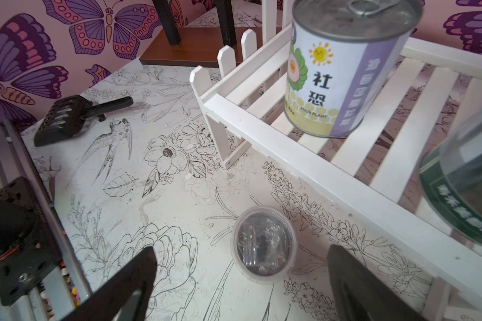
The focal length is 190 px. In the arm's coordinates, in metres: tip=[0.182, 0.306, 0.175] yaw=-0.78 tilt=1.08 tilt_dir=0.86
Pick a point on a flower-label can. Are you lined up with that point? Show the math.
Flower-label can: pixel (352, 24)
Where the gripper would land if lowered straight down: (256, 274)
Gap right in the image ≈ 0.070 m
Gap up in the image ≈ 0.110 m
Image right, in the arm's axes = (cos(yaw), sin(yaw)) = (cos(-0.78), sin(-0.78)) = (0.711, -0.703)
Image up, in the arm's axes = (-sin(yaw), cos(yaw)) = (0.703, 0.711)
Move = gap right · image right + gap up · image up = 0.070 · (0.711, -0.703) + 0.110 · (0.703, 0.711) = (0.127, 0.029) m
Target = tip + move = (0.182, 0.306) + (0.127, 0.029) = (0.309, 0.335) m
Length of the move = √(0.127² + 0.029²) = 0.130 m
Lined up (within 0.02 m)? 0.130 ≥ 0.02, so no
